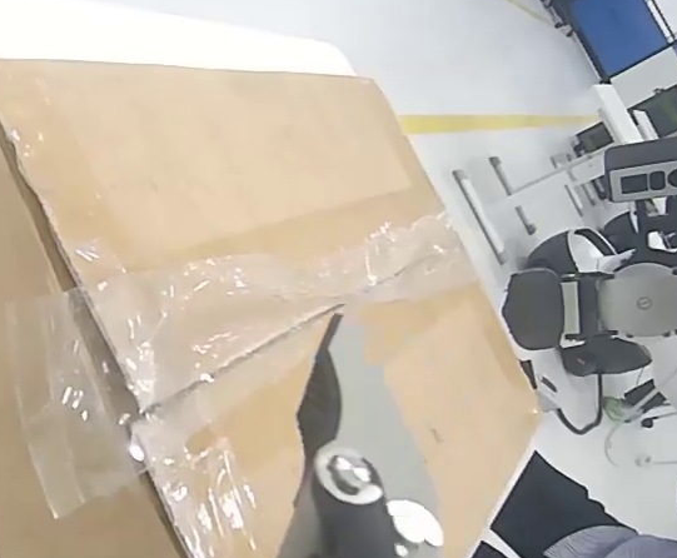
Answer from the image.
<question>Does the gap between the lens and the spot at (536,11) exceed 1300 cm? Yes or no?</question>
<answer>no</answer>
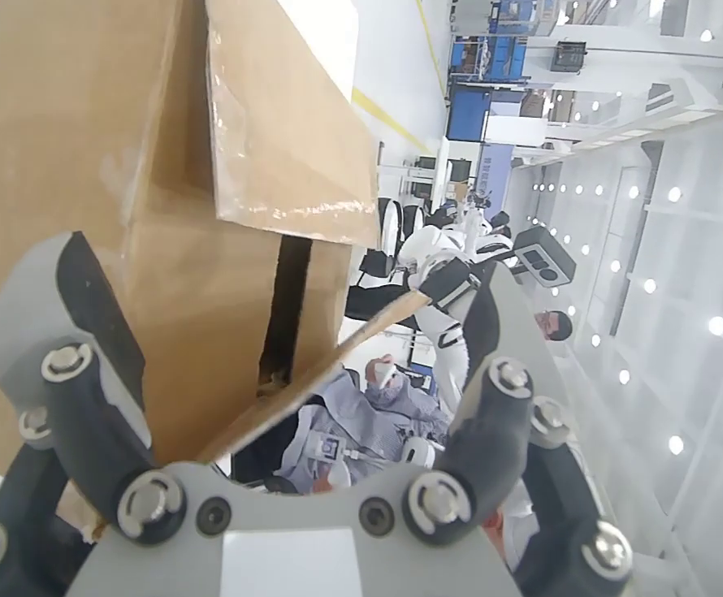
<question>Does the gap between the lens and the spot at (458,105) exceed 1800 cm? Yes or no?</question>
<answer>no</answer>
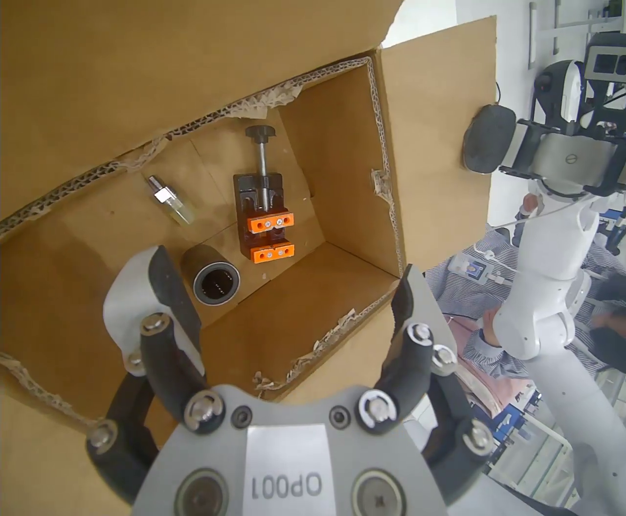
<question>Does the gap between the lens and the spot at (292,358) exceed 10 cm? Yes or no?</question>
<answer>yes</answer>
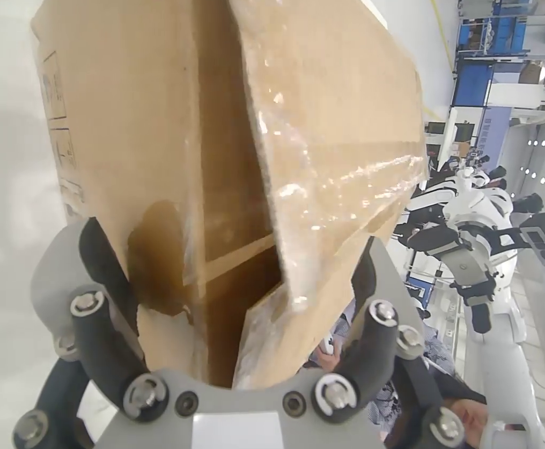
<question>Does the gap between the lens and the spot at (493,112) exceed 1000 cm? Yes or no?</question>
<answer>no</answer>
